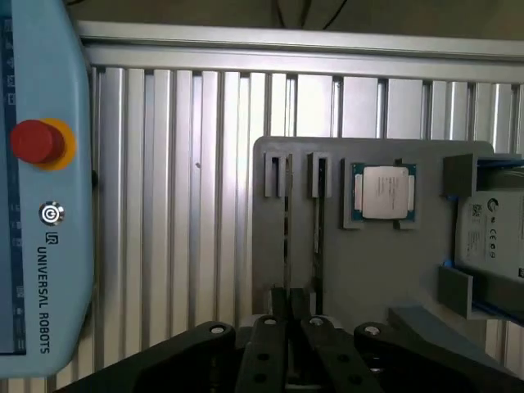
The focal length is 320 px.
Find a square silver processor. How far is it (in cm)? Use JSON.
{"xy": [385, 188], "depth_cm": 25.8}
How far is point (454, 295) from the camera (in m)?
0.253
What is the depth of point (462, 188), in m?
0.247
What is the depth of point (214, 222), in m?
0.277
